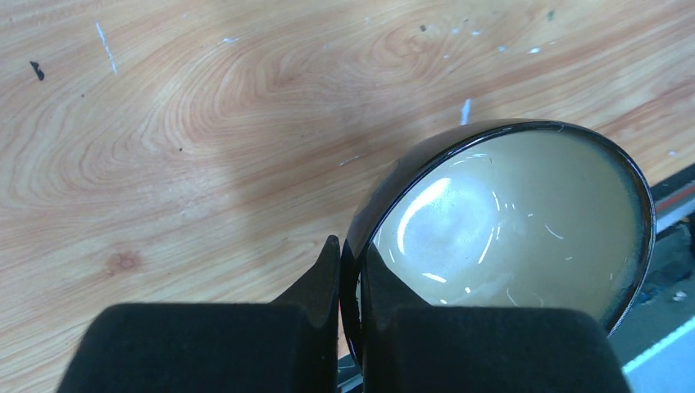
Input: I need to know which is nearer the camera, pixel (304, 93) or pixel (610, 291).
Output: pixel (610, 291)
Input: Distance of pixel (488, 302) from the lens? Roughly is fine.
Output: 171 millimeters
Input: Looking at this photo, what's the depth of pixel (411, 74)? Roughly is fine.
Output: 209 millimeters
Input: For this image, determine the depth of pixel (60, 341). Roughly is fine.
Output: 179 millimeters
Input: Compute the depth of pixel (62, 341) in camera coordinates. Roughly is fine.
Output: 179 millimeters
